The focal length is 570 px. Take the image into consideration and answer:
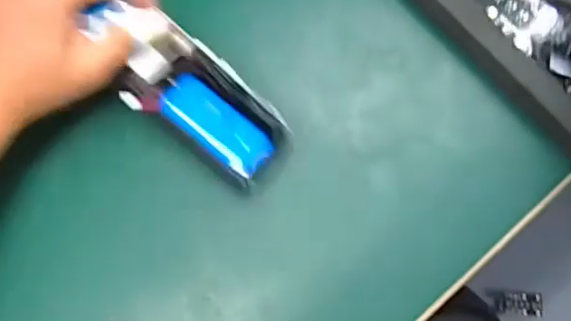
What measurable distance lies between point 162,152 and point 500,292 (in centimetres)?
82.1

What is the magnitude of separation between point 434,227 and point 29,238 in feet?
0.874

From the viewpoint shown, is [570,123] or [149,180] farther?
[149,180]

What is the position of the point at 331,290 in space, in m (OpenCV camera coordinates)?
(0.033, 0.092, 0.412)

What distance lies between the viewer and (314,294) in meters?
0.415

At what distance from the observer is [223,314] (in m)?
0.415

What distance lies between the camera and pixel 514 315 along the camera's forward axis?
1.021 metres

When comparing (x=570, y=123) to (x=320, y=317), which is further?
(x=320, y=317)

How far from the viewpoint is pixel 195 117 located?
36.1cm

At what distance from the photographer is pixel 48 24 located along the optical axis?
317mm

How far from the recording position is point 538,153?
1.250ft

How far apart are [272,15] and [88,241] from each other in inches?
7.80

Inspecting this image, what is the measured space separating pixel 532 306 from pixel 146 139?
872mm

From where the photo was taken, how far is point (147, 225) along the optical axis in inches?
15.76

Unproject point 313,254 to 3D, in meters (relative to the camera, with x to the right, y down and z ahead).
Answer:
(0.020, 0.067, 0.411)

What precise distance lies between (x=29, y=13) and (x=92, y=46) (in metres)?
0.036

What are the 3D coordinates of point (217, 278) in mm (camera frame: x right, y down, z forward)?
(-48, 83, 414)

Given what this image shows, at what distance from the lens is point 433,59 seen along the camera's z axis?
383 mm

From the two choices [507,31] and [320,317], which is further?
[320,317]

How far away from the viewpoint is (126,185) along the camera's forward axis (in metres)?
0.389

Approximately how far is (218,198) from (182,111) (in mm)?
76
